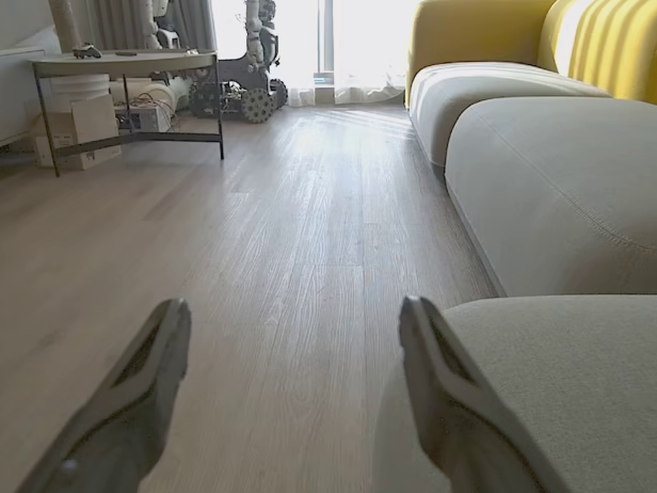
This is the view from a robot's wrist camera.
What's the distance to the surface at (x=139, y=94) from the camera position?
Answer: 114.2 in
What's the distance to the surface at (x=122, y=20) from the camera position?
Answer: 137.5 in
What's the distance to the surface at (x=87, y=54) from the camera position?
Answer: 92.8 in
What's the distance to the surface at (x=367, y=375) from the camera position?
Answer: 38.7 in
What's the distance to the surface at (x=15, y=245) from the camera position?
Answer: 60.8 in
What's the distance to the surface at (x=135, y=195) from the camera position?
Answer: 77.5 in
